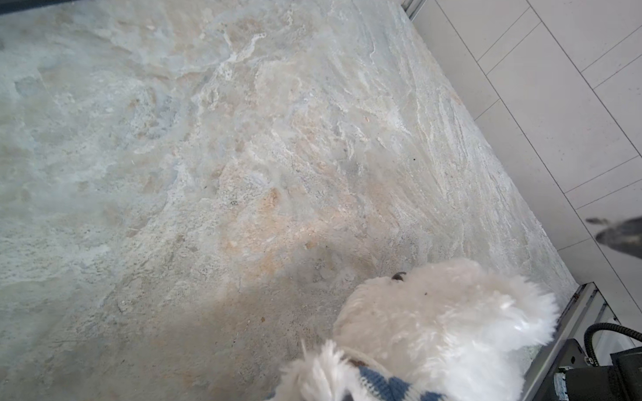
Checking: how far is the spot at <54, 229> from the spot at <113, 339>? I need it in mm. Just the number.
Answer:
85
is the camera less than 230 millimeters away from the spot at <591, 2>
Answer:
no
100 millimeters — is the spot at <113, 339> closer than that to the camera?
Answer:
no
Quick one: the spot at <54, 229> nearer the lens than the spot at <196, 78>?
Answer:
yes
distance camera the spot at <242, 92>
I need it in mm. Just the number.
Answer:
365
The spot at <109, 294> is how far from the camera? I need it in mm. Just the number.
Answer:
205
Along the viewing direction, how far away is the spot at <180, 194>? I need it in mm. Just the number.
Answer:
267
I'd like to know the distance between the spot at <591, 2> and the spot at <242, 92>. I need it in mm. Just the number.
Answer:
639
